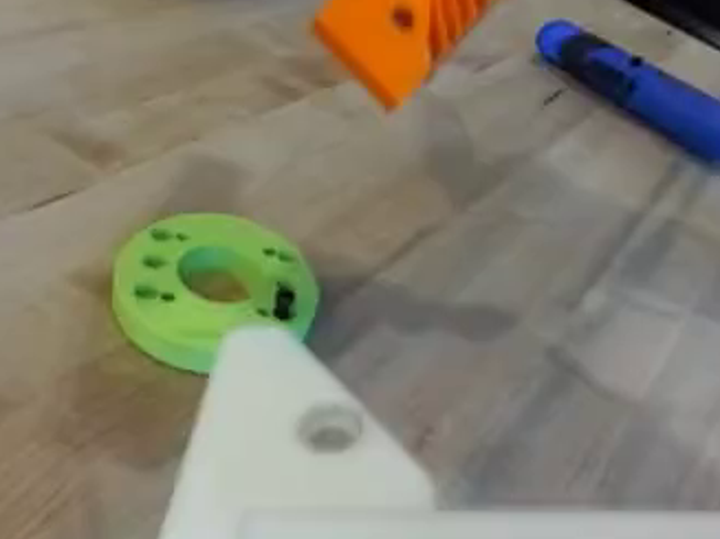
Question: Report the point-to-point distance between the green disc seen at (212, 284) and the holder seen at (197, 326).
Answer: 4.5 cm.

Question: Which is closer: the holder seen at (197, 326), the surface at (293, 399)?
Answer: The surface at (293, 399).

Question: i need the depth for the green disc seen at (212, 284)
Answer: 38.6 cm.

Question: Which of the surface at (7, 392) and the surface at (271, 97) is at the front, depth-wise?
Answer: The surface at (7, 392).

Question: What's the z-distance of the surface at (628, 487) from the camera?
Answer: 36.2 cm.

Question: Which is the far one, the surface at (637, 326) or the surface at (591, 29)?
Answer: The surface at (591, 29).

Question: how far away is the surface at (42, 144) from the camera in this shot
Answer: 43.8 cm.

